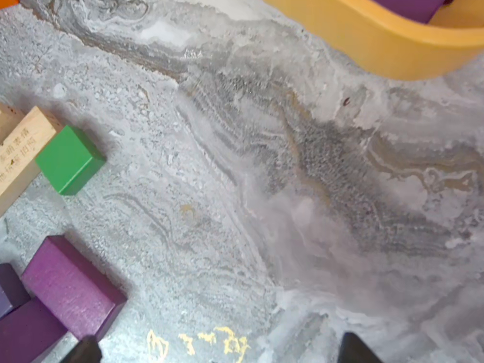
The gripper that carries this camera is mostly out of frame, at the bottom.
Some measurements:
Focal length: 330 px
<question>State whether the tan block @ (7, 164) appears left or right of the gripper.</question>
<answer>Left, that's it.</answer>
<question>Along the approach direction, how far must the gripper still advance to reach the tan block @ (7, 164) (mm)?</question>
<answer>Estimated 124 mm.</answer>
